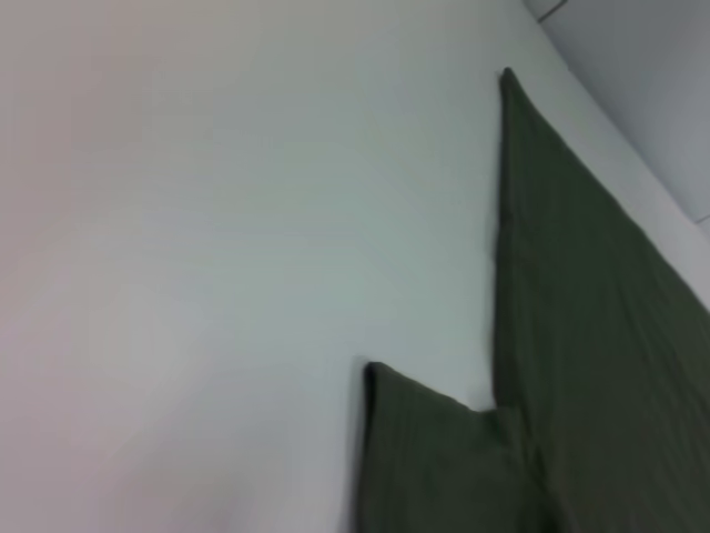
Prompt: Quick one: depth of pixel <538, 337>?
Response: The camera is 0.408 m from pixel <538, 337>.

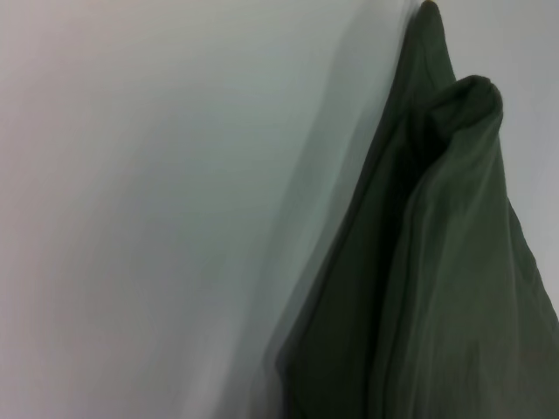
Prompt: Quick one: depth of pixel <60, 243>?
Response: The camera is 0.117 m from pixel <60, 243>.

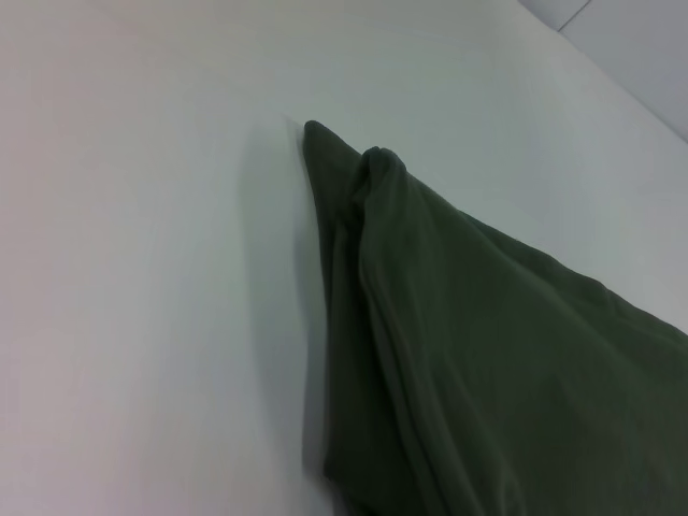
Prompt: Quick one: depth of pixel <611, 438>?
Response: The camera is 0.338 m from pixel <611, 438>.

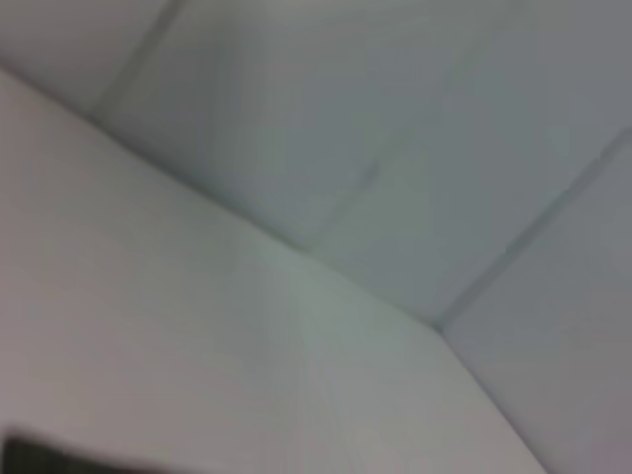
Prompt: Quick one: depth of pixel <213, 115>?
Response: The camera is 0.818 m from pixel <213, 115>.

